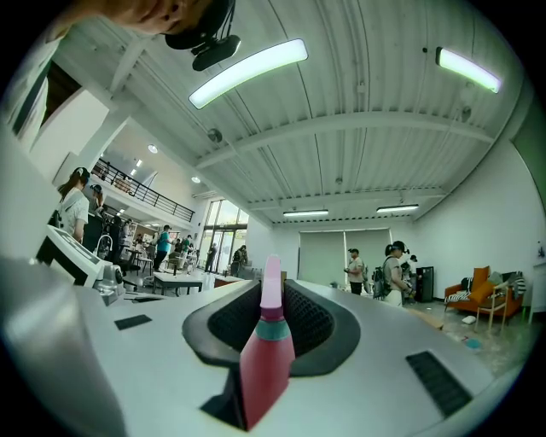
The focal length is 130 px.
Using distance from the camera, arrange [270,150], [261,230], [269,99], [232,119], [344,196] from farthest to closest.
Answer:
1. [261,230]
2. [344,196]
3. [270,150]
4. [232,119]
5. [269,99]

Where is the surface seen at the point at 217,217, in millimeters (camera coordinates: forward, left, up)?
(6504, 2913, 38)

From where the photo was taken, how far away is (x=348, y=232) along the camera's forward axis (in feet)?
14.82

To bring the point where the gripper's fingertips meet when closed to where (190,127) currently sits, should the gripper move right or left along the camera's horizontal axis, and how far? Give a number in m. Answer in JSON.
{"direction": "left", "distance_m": 1.289}

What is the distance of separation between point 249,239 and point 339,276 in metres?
3.94

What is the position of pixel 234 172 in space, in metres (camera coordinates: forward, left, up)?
(2.632, 0.838, 0.974)

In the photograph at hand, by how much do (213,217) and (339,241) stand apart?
20.077 ft

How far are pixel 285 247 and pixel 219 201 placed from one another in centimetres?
439.2

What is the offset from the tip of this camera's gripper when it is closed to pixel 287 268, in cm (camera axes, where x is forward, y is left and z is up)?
(458.9, -54.1, -187.0)

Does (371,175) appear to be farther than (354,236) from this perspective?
No

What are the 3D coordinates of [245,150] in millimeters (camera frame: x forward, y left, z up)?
(1770, 414, 1004)

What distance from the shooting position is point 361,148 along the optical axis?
1.66 meters

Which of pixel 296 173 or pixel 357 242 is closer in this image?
pixel 296 173

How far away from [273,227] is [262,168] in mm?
3245

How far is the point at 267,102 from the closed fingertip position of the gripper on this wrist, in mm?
1863

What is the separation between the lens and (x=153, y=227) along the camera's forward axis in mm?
6922

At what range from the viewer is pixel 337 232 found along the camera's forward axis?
15.313ft

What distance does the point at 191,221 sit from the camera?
704.4cm

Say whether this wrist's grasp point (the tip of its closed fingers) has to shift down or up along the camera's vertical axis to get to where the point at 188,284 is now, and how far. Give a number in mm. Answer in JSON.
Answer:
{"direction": "down", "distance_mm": 990}

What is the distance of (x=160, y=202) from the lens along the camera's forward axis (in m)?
5.53

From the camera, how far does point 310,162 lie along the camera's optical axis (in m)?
2.17

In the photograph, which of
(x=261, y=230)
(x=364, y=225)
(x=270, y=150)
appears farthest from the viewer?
(x=261, y=230)

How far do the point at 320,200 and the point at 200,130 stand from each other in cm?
289.1

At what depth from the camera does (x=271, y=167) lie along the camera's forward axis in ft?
7.90

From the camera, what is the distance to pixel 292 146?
6.193ft

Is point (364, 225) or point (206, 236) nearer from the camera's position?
point (364, 225)

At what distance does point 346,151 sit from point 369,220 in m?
3.66
